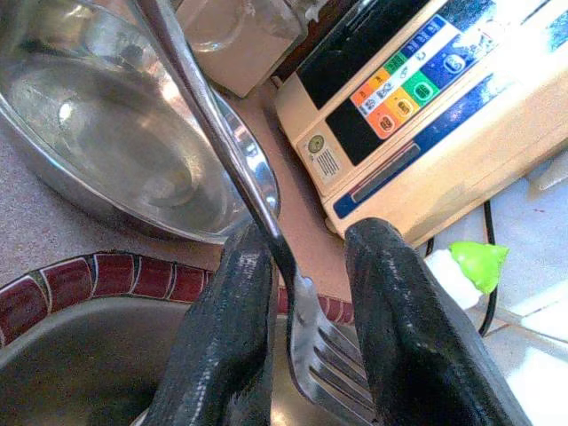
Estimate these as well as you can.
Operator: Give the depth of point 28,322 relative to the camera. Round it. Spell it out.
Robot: five inches
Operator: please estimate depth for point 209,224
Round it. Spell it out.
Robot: eight inches
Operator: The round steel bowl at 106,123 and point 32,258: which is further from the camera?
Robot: the round steel bowl at 106,123
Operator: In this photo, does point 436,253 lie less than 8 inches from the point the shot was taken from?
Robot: no
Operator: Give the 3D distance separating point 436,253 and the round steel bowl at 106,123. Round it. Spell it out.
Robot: ten inches
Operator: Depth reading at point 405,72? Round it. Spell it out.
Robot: twelve inches
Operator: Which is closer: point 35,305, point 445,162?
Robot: point 35,305
